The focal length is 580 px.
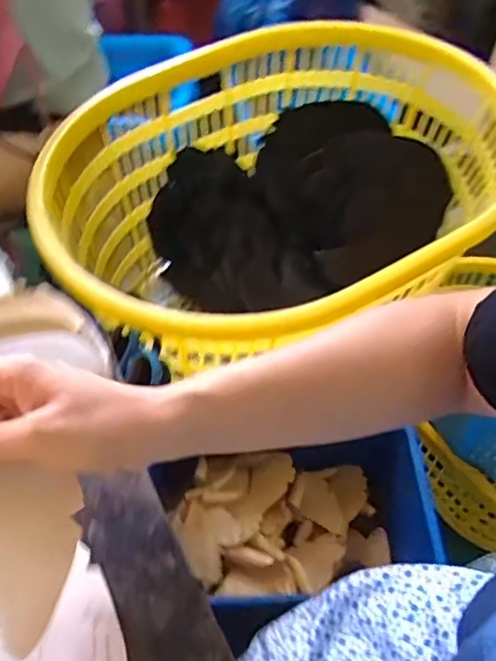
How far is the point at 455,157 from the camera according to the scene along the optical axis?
2.880 feet

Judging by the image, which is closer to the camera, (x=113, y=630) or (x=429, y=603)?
(x=113, y=630)

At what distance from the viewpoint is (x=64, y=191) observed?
73.8 cm

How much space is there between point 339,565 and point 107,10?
72.96 inches

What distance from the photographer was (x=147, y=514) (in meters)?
0.406

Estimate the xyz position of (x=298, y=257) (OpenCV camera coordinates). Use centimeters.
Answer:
(7.0, -10.1, 87.7)

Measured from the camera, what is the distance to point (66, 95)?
940 millimetres

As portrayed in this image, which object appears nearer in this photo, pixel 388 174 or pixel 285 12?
pixel 388 174

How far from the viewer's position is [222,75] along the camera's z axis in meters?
0.880

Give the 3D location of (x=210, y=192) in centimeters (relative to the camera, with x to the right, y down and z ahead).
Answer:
(-6.1, -20.2, 89.8)

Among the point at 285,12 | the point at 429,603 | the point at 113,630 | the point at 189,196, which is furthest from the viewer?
the point at 285,12

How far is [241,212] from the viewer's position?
2.963ft

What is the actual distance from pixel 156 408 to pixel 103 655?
6.58 inches

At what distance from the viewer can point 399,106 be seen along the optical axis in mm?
919

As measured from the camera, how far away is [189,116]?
2.932 ft

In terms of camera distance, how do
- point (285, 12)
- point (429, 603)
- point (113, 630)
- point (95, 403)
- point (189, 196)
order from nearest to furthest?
1. point (95, 403)
2. point (113, 630)
3. point (429, 603)
4. point (189, 196)
5. point (285, 12)

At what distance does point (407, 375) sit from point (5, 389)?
0.800 ft

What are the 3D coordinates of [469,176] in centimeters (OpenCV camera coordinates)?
(30.4, -20.5, 85.9)

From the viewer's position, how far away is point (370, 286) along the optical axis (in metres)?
0.588

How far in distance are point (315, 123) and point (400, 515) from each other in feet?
2.019

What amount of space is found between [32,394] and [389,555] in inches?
26.98

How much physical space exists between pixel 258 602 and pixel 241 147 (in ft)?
2.278
